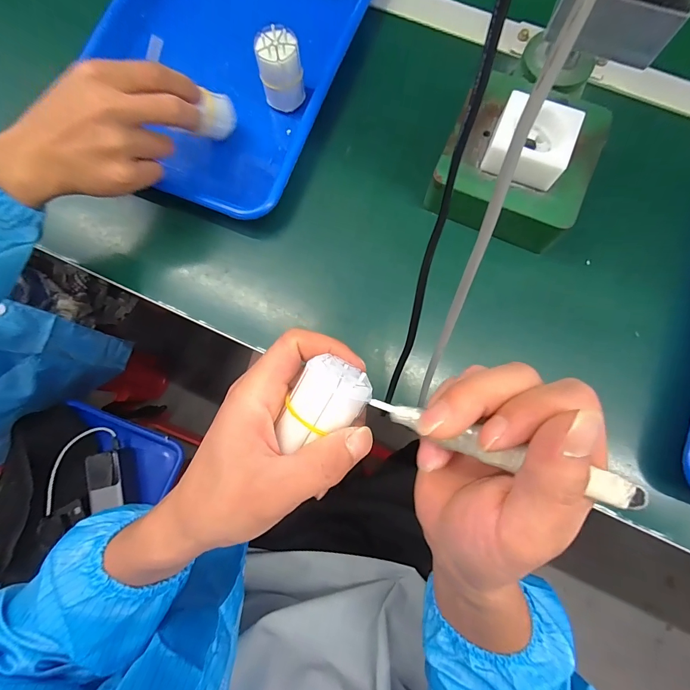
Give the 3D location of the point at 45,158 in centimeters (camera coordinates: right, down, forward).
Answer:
(-21.7, -13.5, 26.5)

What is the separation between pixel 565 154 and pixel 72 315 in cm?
69.7

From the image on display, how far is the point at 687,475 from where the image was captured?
0.938 ft

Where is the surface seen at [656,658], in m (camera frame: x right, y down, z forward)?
(0.805, 0.810, 0.945)

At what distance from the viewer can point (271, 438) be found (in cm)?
19.3

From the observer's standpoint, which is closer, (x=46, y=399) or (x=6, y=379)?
(x=6, y=379)

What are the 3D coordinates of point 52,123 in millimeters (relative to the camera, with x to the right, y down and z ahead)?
(-207, -157, 260)

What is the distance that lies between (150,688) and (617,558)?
110.0cm

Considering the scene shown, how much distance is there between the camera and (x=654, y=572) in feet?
2.957

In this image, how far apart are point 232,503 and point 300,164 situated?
328 millimetres

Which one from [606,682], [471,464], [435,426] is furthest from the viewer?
[606,682]

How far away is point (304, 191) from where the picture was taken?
370mm

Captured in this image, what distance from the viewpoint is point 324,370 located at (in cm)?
19.1

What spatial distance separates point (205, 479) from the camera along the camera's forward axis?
0.609 feet

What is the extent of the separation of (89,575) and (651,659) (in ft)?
4.443

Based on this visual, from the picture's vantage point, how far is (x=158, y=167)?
31.1cm

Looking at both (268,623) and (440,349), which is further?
(268,623)

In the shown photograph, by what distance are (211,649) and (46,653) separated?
0.425ft

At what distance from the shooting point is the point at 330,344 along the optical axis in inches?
8.37

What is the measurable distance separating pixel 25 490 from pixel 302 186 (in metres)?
0.673

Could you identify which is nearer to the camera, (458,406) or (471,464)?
(458,406)

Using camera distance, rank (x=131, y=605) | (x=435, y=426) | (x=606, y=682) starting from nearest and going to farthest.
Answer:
(x=435, y=426), (x=131, y=605), (x=606, y=682)

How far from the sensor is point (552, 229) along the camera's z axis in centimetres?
31.2
